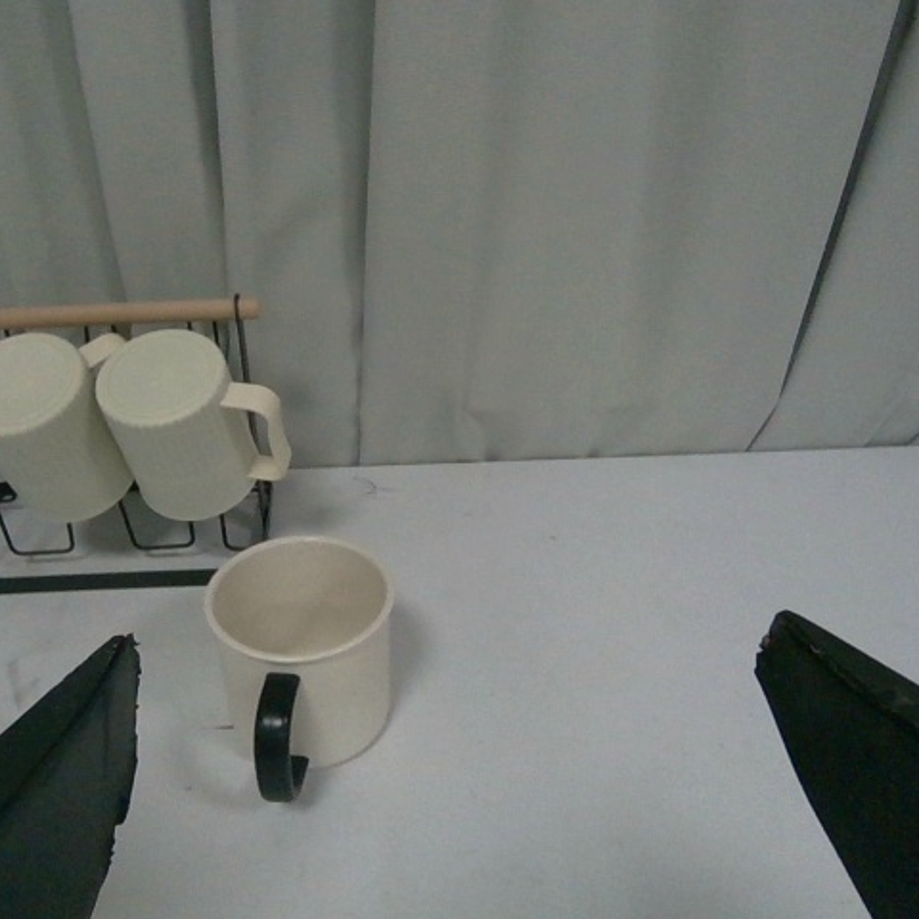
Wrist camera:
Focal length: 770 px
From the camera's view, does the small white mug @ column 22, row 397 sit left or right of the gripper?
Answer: left
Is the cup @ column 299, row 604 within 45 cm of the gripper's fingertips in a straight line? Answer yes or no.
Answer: yes
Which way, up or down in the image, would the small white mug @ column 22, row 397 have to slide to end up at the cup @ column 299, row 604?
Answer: down
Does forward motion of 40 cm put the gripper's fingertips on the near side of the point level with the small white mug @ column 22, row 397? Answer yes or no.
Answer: no
